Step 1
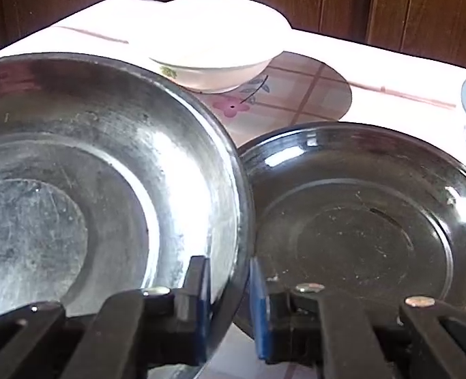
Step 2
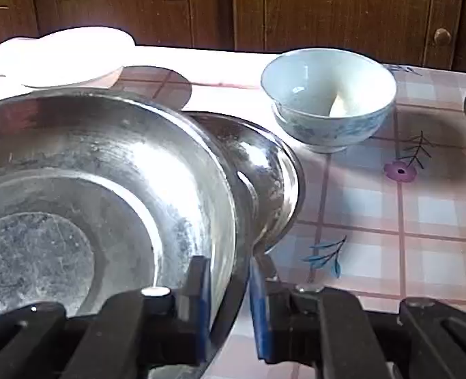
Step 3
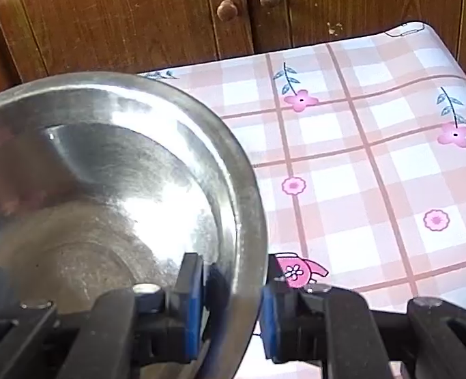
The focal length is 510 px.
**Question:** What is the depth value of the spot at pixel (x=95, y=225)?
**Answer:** 7.4 inches

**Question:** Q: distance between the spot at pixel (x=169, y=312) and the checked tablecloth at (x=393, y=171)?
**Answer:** 12.5 inches

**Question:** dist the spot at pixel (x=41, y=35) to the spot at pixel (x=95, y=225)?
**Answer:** 23.5 inches

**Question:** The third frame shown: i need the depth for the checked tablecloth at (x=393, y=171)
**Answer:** 15.2 inches

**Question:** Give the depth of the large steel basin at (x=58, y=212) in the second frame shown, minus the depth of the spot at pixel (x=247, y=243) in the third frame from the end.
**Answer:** 2.1 inches

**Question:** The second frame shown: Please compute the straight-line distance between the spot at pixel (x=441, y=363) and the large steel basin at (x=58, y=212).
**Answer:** 6.7 inches

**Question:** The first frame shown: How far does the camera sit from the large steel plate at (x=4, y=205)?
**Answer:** 8.0 inches

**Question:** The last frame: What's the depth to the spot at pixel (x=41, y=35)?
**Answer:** 27.0 inches

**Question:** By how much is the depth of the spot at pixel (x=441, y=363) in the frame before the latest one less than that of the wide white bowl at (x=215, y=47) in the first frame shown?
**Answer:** 17.0 inches

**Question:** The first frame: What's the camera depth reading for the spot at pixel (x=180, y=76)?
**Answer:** 17.1 inches

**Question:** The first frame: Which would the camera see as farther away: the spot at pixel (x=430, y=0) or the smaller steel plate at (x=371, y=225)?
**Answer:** the spot at pixel (x=430, y=0)

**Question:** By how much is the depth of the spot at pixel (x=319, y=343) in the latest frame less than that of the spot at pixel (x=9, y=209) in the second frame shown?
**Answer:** 4.2 inches

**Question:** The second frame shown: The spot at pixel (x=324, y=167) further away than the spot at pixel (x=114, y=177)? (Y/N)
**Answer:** Y

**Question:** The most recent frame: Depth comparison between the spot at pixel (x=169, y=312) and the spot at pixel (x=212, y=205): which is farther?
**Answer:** the spot at pixel (x=212, y=205)

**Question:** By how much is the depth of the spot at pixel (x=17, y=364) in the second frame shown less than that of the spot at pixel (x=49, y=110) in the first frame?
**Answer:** 5.9 inches

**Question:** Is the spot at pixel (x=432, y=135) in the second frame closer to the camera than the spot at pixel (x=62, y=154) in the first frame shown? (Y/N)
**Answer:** N

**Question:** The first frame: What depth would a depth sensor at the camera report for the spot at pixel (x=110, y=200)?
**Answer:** 8.0 inches

